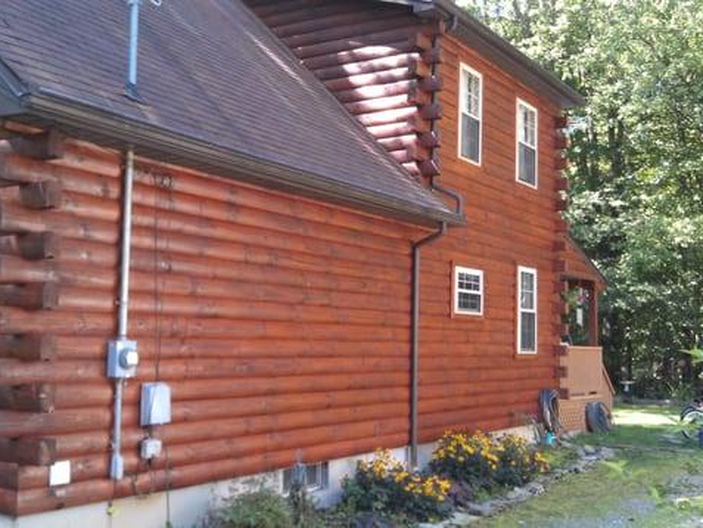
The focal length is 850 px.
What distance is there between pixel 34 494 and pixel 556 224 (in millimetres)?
12032

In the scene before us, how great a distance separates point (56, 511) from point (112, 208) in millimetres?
2298

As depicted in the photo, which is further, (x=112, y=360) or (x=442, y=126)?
(x=442, y=126)

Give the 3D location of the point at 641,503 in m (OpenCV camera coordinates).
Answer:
(3.63, 3.00, 10.79)

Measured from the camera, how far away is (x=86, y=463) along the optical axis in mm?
6290

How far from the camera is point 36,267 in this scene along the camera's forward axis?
19.6ft

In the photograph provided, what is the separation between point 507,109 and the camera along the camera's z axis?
563 inches

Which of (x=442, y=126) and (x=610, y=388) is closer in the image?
(x=442, y=126)

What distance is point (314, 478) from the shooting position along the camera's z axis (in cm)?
930

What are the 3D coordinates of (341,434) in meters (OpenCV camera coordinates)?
(-0.12, 1.90, 9.52)

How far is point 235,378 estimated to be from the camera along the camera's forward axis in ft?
25.9

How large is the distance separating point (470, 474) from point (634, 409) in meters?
15.7

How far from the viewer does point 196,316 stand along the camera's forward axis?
7462mm

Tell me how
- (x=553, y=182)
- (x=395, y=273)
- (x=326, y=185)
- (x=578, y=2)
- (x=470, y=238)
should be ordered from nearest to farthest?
1. (x=326, y=185)
2. (x=395, y=273)
3. (x=470, y=238)
4. (x=553, y=182)
5. (x=578, y=2)

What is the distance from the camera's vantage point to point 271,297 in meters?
8.43

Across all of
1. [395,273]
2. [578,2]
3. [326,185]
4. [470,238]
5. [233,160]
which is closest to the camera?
[233,160]

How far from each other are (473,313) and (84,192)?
24.8 feet

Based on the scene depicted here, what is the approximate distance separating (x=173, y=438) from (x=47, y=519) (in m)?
1.35

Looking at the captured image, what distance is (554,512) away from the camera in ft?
32.8

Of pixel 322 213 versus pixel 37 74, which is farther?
pixel 322 213

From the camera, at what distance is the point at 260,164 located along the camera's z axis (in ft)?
25.1

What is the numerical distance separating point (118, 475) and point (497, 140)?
920 cm

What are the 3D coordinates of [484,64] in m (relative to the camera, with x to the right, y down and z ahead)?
(2.10, -3.16, 13.56)
